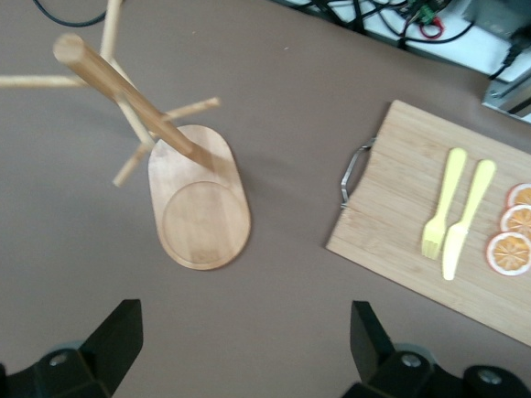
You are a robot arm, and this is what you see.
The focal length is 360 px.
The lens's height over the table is 51.8cm.
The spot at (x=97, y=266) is 0.0cm above the table.
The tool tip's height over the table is 34.7cm.
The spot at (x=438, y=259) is 1.6cm above the table.
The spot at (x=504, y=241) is 2.2cm above the table.
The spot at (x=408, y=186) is 1.7cm above the table.
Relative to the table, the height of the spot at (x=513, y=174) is 1.6cm.
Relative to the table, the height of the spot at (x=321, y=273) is 0.0cm.
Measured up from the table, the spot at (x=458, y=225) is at 1.9cm.
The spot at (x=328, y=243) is 1.5cm above the table.
